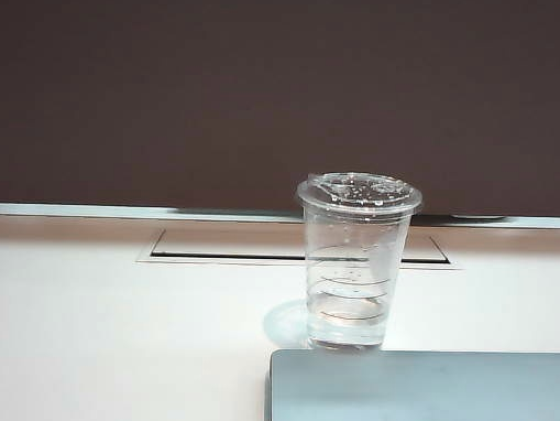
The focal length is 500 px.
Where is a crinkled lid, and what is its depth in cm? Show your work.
Position in the image: (362, 194)
Edge pixels: (297, 194), (420, 194)
Span in the image = 420 − 297 = 123 px
Physical span ≈ 9.2 cm
Depth = focal length × physical span ÷ span in the image = 500 × 9.2 ÷ 123 = 37.4 cm
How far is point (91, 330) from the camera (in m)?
0.46
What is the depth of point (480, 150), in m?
0.69
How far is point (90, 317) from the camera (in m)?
0.48
